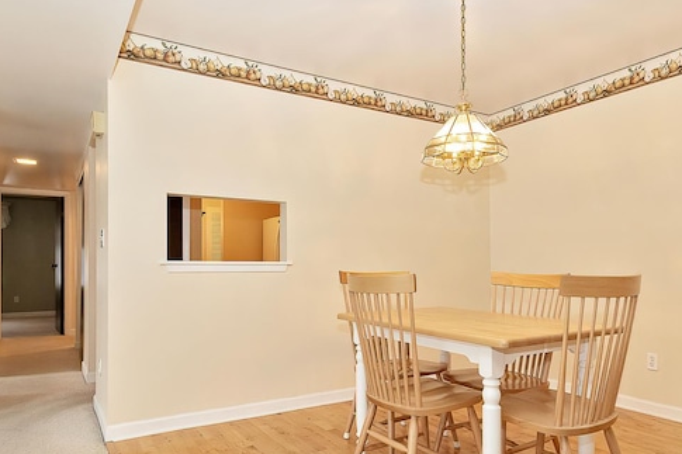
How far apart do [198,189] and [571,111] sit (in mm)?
2896

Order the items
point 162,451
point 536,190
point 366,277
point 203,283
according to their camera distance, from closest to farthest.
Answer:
1. point 366,277
2. point 162,451
3. point 203,283
4. point 536,190

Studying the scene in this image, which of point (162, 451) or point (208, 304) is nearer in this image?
point (162, 451)

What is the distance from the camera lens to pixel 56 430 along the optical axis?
3.14 meters

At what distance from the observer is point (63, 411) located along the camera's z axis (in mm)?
3555

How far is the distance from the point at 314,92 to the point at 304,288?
1455 millimetres

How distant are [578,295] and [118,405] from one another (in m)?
2.63

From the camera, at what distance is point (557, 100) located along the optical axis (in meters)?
3.99

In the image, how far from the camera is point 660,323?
3197mm

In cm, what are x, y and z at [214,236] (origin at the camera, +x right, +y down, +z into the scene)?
(-130, 11, 521)

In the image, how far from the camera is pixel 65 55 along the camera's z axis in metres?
2.72

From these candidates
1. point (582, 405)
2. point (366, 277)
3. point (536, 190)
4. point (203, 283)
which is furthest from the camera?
point (536, 190)

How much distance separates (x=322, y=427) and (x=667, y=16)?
3184 mm

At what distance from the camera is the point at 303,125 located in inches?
144

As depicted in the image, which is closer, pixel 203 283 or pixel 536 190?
pixel 203 283

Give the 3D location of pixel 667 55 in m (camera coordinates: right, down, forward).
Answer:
(2.19, -1.15, 3.24)

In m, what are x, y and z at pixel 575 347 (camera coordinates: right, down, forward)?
(0.91, 0.47, 1.84)

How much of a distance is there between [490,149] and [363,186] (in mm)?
1478

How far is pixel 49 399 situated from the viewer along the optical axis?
3874 mm

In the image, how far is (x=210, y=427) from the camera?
10.2 feet

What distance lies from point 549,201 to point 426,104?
4.37 ft

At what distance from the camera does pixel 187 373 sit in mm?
3162

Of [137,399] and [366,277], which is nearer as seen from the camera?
[366,277]
